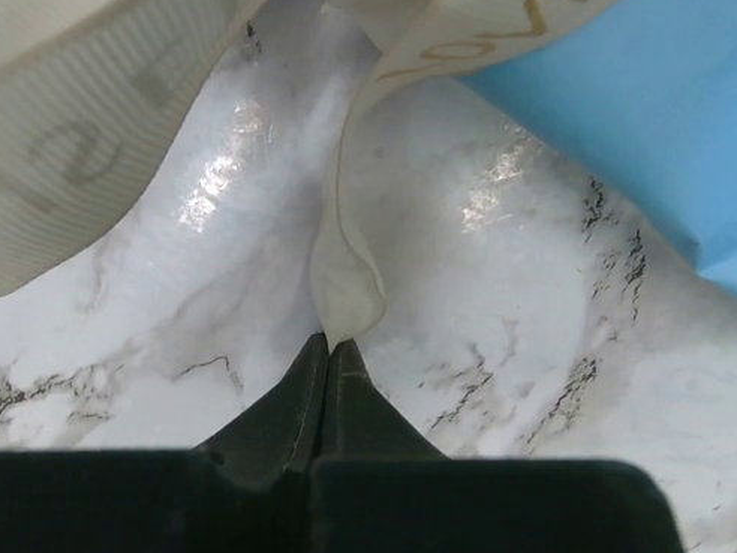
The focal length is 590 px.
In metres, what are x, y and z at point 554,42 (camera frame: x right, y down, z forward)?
(0.026, -0.033, 0.082)

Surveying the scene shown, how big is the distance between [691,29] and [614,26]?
1.0cm

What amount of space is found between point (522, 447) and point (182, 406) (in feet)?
0.315

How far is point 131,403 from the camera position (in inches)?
6.37

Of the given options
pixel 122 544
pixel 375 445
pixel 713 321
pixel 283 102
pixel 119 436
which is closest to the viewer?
pixel 122 544

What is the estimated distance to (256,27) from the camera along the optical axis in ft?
0.385

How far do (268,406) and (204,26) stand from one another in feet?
0.191

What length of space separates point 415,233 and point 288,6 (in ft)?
0.182

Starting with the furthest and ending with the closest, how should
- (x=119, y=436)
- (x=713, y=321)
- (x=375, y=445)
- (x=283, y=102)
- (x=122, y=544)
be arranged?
(x=119, y=436)
(x=713, y=321)
(x=283, y=102)
(x=375, y=445)
(x=122, y=544)

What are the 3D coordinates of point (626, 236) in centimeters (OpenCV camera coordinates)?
(6.0, -0.9, 13.6)

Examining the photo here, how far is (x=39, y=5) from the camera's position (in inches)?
3.15

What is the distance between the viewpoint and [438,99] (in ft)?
0.404

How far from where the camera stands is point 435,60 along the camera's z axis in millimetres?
88

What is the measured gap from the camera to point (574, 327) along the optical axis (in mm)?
148

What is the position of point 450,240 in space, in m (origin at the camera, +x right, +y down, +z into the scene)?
(0.019, -0.008, 0.138)

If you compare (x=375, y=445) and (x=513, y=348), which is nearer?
(x=375, y=445)

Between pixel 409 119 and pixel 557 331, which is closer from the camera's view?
pixel 409 119

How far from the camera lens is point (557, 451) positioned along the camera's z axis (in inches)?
6.54

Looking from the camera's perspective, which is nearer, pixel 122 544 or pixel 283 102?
pixel 122 544

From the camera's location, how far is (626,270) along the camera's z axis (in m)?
0.140

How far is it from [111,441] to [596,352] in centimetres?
13.7

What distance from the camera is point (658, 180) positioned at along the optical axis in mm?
94
